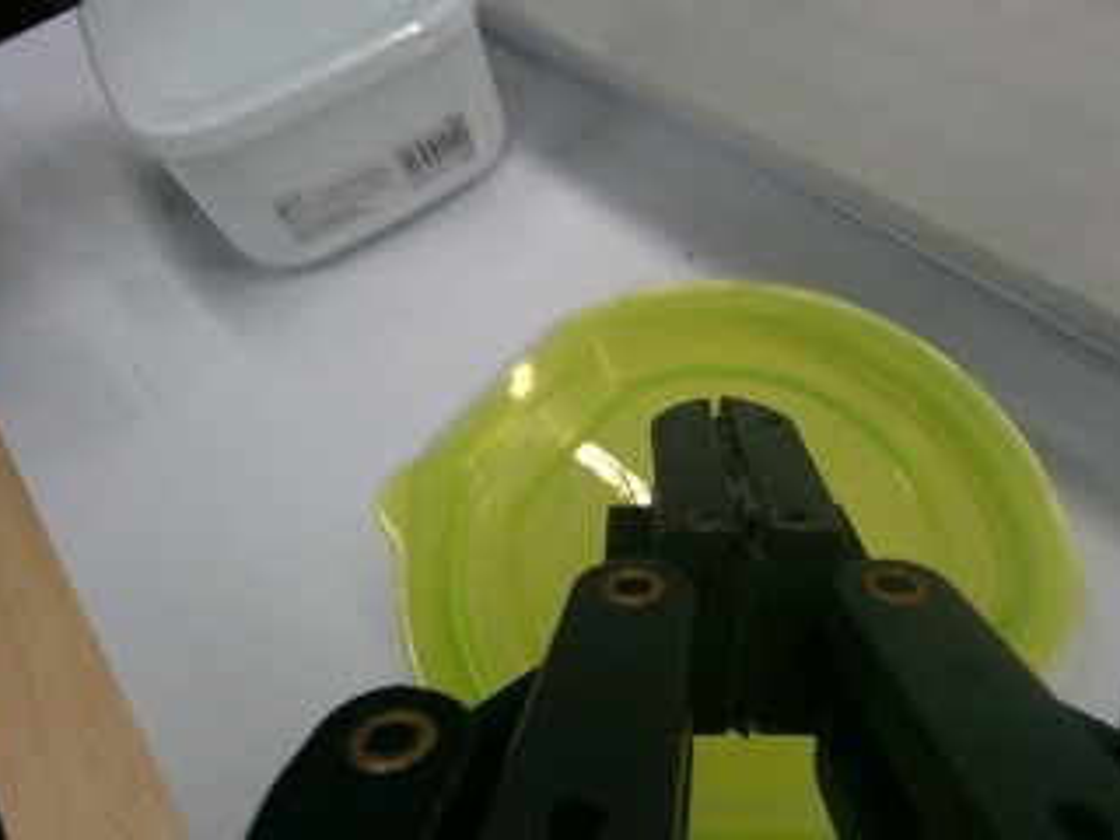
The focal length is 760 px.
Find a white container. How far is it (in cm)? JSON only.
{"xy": [313, 106], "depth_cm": 21.4}
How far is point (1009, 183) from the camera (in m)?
0.219
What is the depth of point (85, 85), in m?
0.348
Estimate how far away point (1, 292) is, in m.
0.278
